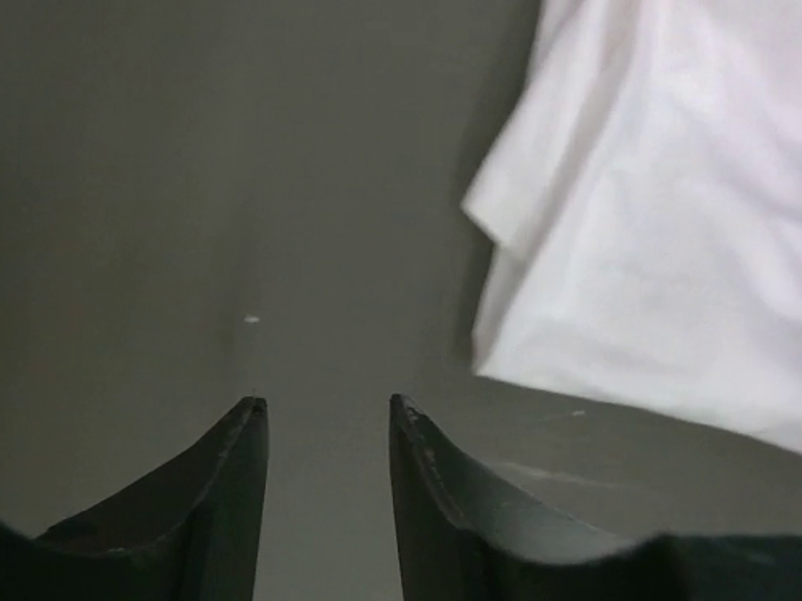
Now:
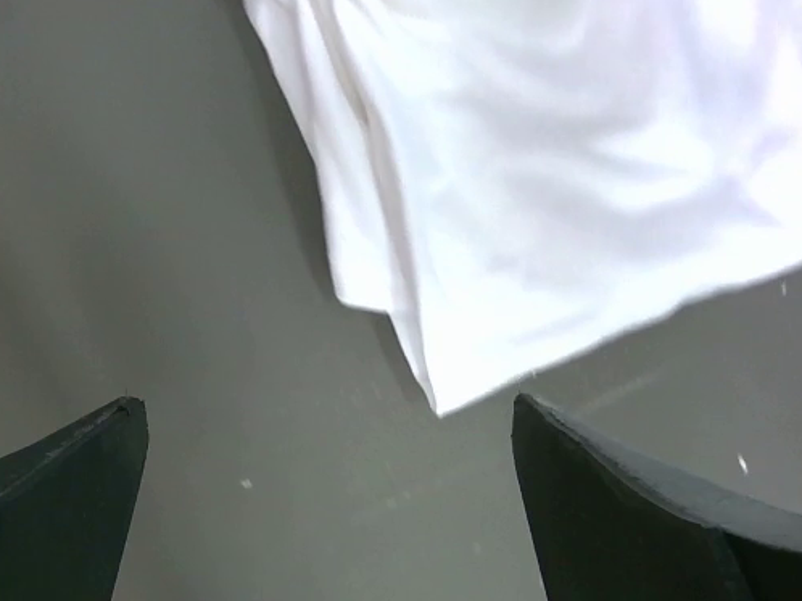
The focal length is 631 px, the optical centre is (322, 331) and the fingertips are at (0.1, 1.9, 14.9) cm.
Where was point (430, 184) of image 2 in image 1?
[620, 154]
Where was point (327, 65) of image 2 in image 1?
out of view
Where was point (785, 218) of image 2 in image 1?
out of view
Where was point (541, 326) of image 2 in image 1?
[631, 352]
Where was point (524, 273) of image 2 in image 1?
[648, 291]
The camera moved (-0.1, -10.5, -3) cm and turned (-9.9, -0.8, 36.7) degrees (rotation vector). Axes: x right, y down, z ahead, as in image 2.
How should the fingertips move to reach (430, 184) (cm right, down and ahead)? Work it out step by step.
Same point in image 1: (620, 154)
Lens distortion: small
With the camera's turn undone = (620, 154) rotated by (9.9, 0.8, -36.7) degrees = (441, -131)
Disparity in y = -131 - 184 = -315 px
Pixels from centre = -131 - 331 = -462 px
Depth = (focal length × move down - pixels from centre × move ahead) / disparity = (631 × (-10.5) - (-462) × (-3)) / (-315) = (-6625.5 - 1386) / (-315) = -8011.5 / (-315) = 25.4 cm
Right of the camera = (x - centre x) × depth / focal length = (430 - 322) × 25.4 / 631 = 4.3 cm
Down from the camera = (y - centre y) × depth / focal length = (184 - 331) × 25.4 / 631 = -5.9 cm
Offset = (right, down, depth) - fingertips = (4.3, -5.9, 25.4) - (0.1, 1.9, 14.9) = (4.2, -7.8, 10.5) cm
Between the fingers? no
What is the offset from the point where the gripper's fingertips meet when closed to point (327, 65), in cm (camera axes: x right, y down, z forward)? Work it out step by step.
Same point in image 1: out of view, so can't triangulate
Estimated depth ≈ 23.5 cm
Right of the camera = (x - centre x) × depth / focal length = (327 - 322) × 23.5 / 631 = 0.2 cm
Down from the camera = (y - centre y) × depth / focal length = (65 - 331) × 23.5 / 631 = -9.9 cm
Offset = (right, down, depth) - fingertips = (0.2, -9.9, 23.5) - (0.1, 1.9, 14.9) = (0.1, -11.8, 8.6) cm
Between the fingers? no
